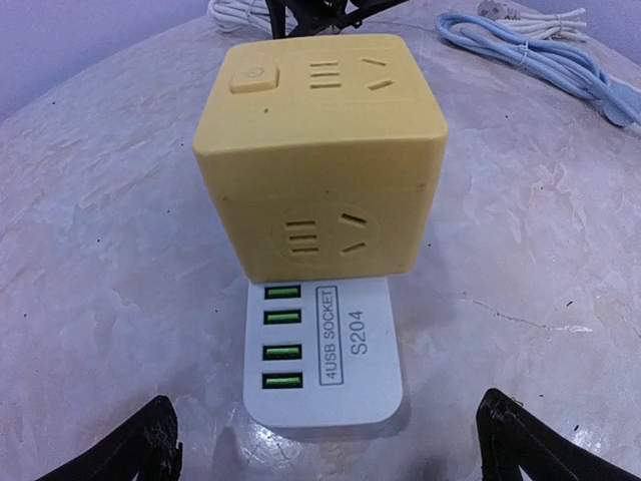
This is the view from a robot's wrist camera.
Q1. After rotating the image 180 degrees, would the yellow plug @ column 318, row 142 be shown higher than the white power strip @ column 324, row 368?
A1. No

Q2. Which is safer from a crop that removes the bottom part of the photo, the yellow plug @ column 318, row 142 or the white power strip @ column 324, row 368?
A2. The yellow plug

